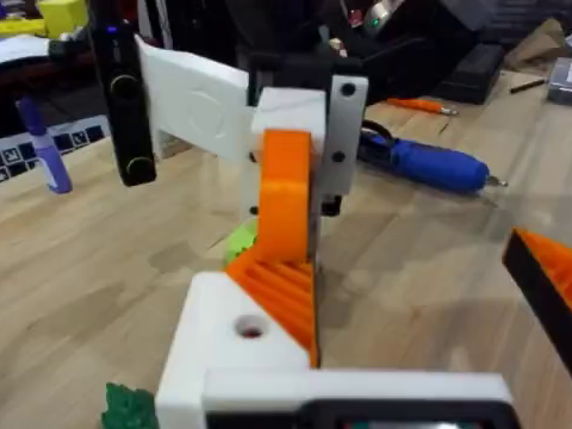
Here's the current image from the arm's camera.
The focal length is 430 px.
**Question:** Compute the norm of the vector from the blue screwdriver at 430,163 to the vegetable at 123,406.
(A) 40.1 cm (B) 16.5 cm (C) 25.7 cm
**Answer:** A

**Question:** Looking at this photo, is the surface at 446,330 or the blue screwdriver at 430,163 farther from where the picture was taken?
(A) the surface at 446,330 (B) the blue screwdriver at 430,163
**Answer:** B

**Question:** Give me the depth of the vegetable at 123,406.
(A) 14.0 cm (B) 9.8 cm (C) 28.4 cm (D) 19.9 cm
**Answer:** C

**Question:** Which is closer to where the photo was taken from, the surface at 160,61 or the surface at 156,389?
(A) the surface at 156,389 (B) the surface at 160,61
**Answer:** B

